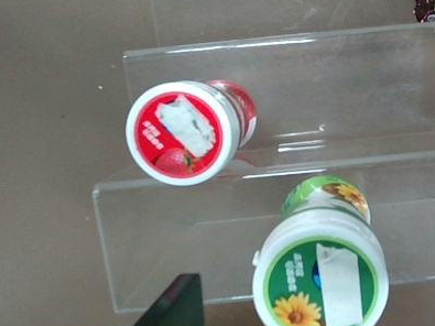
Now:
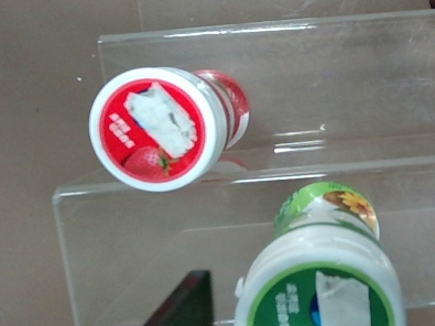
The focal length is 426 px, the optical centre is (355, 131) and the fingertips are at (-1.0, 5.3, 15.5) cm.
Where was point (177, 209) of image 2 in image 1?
[199, 200]
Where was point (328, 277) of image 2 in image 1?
[326, 247]
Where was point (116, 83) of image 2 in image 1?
[147, 95]
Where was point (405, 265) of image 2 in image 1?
[393, 247]
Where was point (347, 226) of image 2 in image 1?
[341, 209]
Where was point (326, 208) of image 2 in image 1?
[324, 197]
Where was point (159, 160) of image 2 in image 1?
[184, 159]
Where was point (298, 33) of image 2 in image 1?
[299, 46]
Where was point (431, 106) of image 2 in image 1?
[416, 108]
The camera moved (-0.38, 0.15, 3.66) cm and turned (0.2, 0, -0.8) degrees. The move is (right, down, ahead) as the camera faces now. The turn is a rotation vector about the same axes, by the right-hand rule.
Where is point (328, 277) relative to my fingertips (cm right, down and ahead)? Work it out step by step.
Match in image 1: (326, 247)
Lens distortion: small
Without the rotation = (326, 247) rotated by (-0.2, 0, 0.8) degrees = (324, 248)
Disparity in y = 248 - 277 = -29 px
Pixels from centre = 248 - 131 = 117 px
Depth = (focal length · move down - pixels from centre · move ahead) / disparity = (426 · 0.15 - 117 · 3.66) / (-29) = (63.9 - 428.22) / (-29) = -364.32 / (-29) = 12.6 cm
Right of the camera = (x - centre x) · depth / focal length = (328 - 355) · 12.6 / 426 = -0.8 cm
Down from the camera = (y - centre y) · depth / focal length = (277 - 131) · 12.6 / 426 = 4.3 cm
From the fingertips = (right, down, depth) - fingertips = (-0.8, 4.3, 12.6) - (-1.0, 5.3, 15.5) = (0.2, -1.0, -2.9) cm
Between the fingers? maybe
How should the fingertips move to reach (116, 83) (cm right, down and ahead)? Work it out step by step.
Match in image 1: (147, 95)
Lens distortion: small
Without the rotation = (147, 95) rotated by (-0.2, 0, 0.8) degrees = (148, 94)
Disparity in x = 148 - 116 = 32 px
Pixels from centre = 148 - 355 = -207 px
Depth = (focal length · move right - pixels from centre · move ahead) / disparity = (426 · (-0.38) - (-207) · 3.66) / 32 = (-161.88 - (-757.62)) / 32 = 595.74 / 32 = 18.6 cm
Right of the camera ≈ -10.6 cm
Down from the camera ≈ -2.2 cm
From the fingertips = (right, down, depth) - fingertips = (-10.6, -2.2, 18.6) - (-1.0, 5.3, 15.5) = (-9.6, -7.5, 3.1) cm
Between the fingers? no
